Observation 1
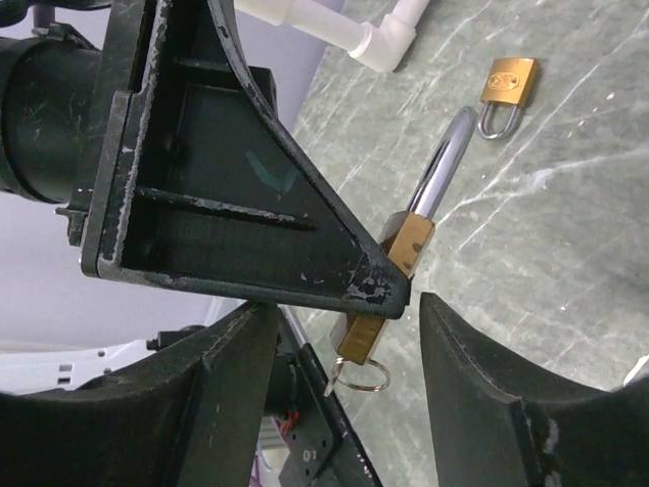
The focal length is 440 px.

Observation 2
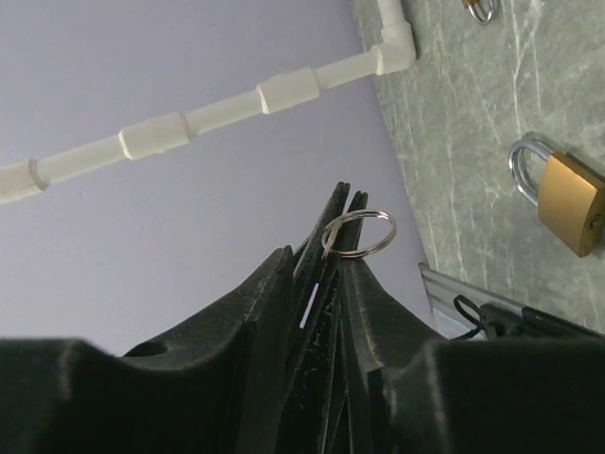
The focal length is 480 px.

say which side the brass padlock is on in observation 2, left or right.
Right.

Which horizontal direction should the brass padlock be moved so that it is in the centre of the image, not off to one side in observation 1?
Left.

